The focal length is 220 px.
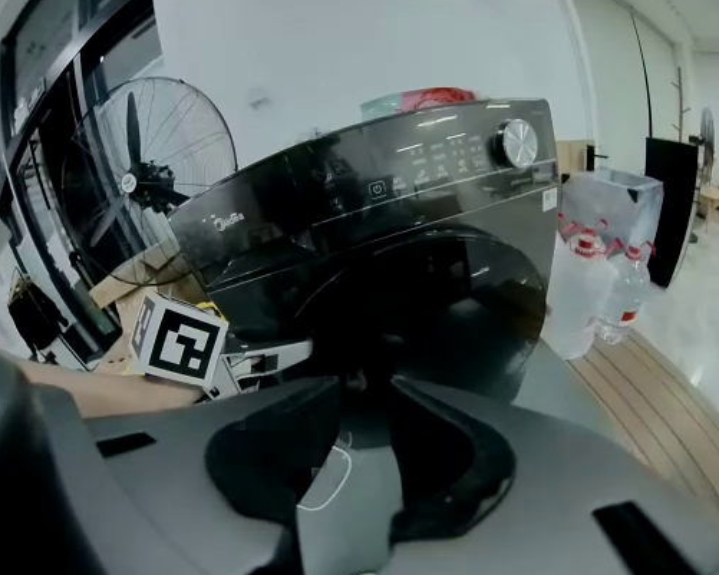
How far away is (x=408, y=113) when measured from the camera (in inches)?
7.51

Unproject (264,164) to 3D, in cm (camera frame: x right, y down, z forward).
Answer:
(-10.7, -13.6, 21.0)

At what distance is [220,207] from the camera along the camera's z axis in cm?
23.1

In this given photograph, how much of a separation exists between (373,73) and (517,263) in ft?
3.060

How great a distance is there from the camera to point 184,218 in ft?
0.778

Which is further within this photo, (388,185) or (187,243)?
(187,243)

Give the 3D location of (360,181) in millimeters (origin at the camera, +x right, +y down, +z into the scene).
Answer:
(1, -117, 223)

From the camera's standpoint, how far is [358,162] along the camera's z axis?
21.3 centimetres

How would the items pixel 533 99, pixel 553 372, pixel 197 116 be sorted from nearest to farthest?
pixel 533 99 → pixel 197 116 → pixel 553 372

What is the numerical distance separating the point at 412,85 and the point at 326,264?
37.80 inches

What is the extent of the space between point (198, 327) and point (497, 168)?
14.71 inches

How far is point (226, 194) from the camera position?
0.224 meters

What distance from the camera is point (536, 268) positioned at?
12.54 inches

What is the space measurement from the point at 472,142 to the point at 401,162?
0.095 metres

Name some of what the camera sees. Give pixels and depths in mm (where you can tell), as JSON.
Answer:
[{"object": "fan", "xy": [155, 169]}, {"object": "whole machine", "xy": [392, 220], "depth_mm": 249}, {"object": "round door", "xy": [436, 303]}]

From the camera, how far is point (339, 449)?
684mm

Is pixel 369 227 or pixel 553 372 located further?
pixel 553 372

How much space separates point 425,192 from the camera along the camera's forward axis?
0.766ft
